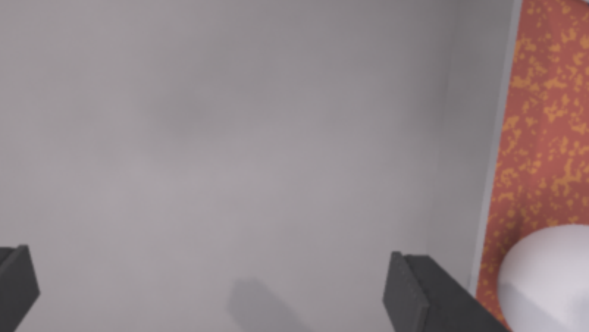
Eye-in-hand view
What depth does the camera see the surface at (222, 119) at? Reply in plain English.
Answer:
The depth is 0.151 metres.
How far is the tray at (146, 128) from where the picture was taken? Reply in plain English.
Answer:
I'd say 0.145 metres.
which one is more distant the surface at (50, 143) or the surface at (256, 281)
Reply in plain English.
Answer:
It's the surface at (256, 281).
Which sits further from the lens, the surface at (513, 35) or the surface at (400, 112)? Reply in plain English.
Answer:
I think the surface at (400, 112).
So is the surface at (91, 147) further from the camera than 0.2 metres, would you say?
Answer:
No.
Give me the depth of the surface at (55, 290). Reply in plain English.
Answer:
Estimated at 0.151 metres.
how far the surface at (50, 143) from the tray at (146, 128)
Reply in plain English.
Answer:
Looks like 0.037 metres.
